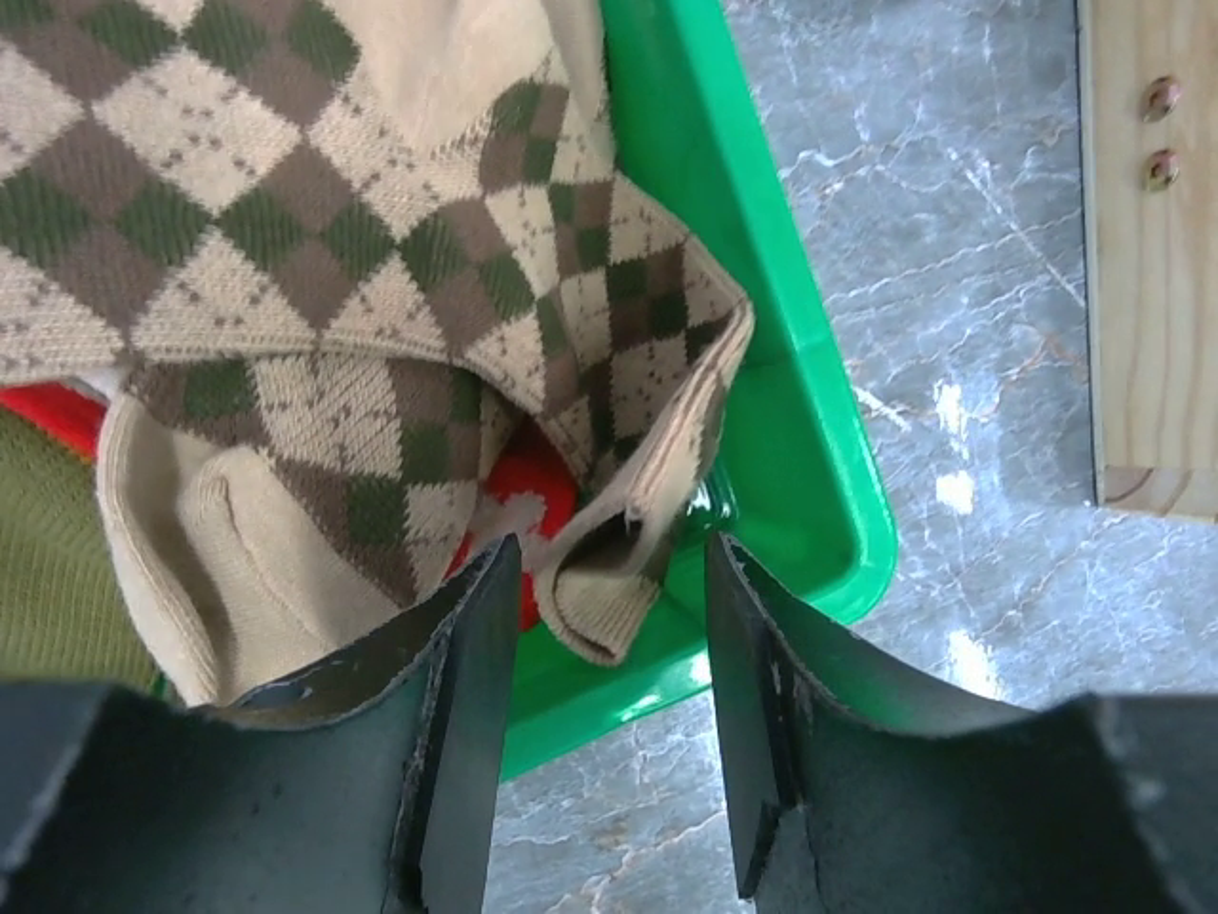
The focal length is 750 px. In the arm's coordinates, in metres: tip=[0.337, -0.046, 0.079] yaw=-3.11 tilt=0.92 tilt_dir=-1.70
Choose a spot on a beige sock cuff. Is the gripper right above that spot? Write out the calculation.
Beige sock cuff: at (609, 600)
Where the gripper would land: (603, 549)
Error right in the picture ≈ 0.003 m
Error up in the picture ≈ -0.012 m
Picture right, in the arm's axes = (cos(yaw), sin(yaw)) = (cos(-3.11), sin(-3.11)) = (-1.000, -0.032)
Picture up, in the arm's axes = (-sin(yaw), cos(yaw)) = (0.032, -1.000)
Move = error right × picture right + error up × picture up = 0.003 × (-1.000, -0.032) + (-0.012) × (0.032, -1.000) = (-0.003, 0.012) m
Target = tip + move = (0.337, -0.046) + (-0.003, 0.012) = (0.334, -0.034) m
Length of the move = √((-0.003)² + 0.012²) = 0.012 m
Lined up (within 0.02 m)? 0.012 < 0.02, so yes
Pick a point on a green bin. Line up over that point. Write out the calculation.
Green bin: at (800, 459)
Where the gripper would land: (603, 549)
Error right in the picture ≈ 0.050 m
Error up in the picture ≈ 0.018 m
Picture right, in the arm's axes = (cos(yaw), sin(yaw)) = (cos(-3.11), sin(-3.11)) = (-1.000, -0.032)
Picture up, in the arm's axes = (-sin(yaw), cos(yaw)) = (0.032, -1.000)
Move = error right × picture right + error up × picture up = 0.050 × (-1.000, -0.032) + 0.018 × (0.032, -1.000) = (-0.049, -0.020) m
Target = tip + move = (0.337, -0.046) + (-0.049, -0.020) = (0.288, -0.066) m
Length of the move = √((-0.049)² + (-0.020)²) = 0.053 m
Lined up before moving (within 0.02 m)? 0.053 ≥ 0.02, so no
